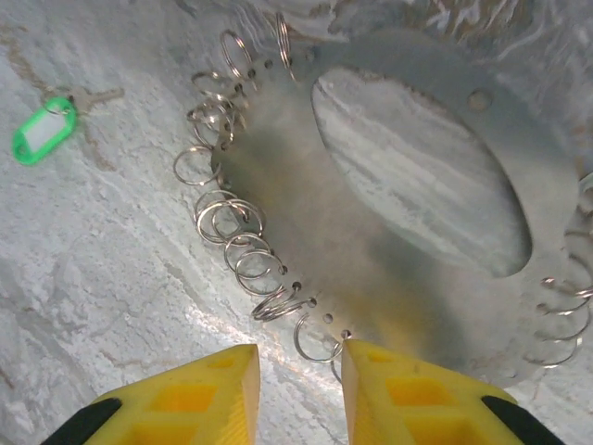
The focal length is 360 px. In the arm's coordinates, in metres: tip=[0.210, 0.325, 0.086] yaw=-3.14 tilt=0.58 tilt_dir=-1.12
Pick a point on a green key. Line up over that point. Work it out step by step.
Green key: at (42, 130)
Going straight down, the gripper lands at: (343, 314)
Offset right in the image ≈ -0.162 m
Offset up in the image ≈ 0.097 m
Image right, in the arm's axes = (cos(yaw), sin(yaw)) = (cos(-3.14), sin(-3.14)) = (-1.000, -0.002)
Image up, in the arm's axes = (-sin(yaw), cos(yaw)) = (0.002, -1.000)
Move = offset right · image right + offset up · image up = -0.162 · (-1.000, -0.002) + 0.097 · (0.002, -1.000) = (0.162, -0.097) m
Goal = tip + move = (0.210, 0.325) + (0.162, -0.097) = (0.372, 0.228) m
Distance to move = √(0.162² + (-0.097)²) = 0.189 m
Lined up before the move (within 0.02 m)? 0.189 ≥ 0.02, so no
